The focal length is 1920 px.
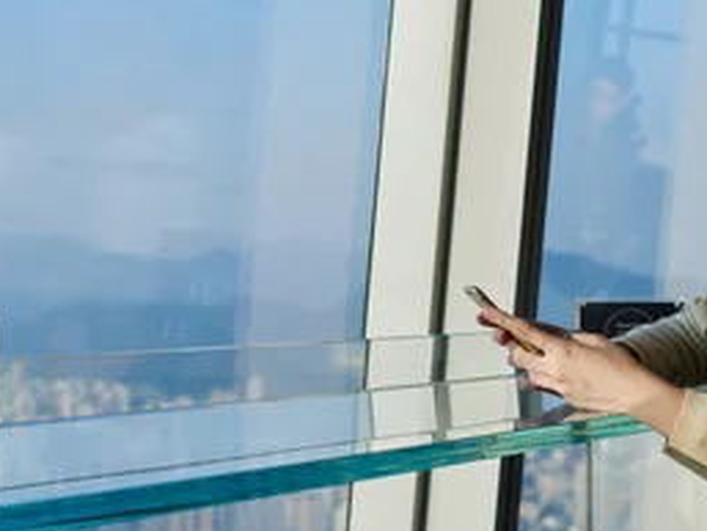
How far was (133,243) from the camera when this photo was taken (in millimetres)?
2265

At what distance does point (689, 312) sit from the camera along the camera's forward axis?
2108 mm

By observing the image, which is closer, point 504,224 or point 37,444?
point 37,444

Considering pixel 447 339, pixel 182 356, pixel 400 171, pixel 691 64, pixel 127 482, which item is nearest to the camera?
pixel 127 482

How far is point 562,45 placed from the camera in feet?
9.65

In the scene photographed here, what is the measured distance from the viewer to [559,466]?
2492 mm

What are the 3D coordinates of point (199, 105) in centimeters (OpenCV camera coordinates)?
(-19, -19, 235)

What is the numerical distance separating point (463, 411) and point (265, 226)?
73cm

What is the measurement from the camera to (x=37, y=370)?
1806 mm

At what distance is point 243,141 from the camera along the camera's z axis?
95.9 inches

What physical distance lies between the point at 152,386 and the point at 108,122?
1.49ft

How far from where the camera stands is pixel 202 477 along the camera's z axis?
1.36m

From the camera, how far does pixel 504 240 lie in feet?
8.94

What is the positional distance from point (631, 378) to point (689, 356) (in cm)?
40

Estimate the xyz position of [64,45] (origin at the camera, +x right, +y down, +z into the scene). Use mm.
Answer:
(-319, -244, 2146)

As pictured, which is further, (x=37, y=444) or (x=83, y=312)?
(x=83, y=312)

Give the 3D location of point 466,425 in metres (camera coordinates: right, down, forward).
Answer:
(0.10, 0.14, 1.73)

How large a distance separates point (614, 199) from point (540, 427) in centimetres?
151

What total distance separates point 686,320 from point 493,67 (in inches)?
28.7

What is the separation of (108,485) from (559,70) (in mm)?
1719

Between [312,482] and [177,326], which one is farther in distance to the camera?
[177,326]

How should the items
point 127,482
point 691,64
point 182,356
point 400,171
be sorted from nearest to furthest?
point 127,482
point 182,356
point 400,171
point 691,64

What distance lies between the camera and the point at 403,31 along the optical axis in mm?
2752
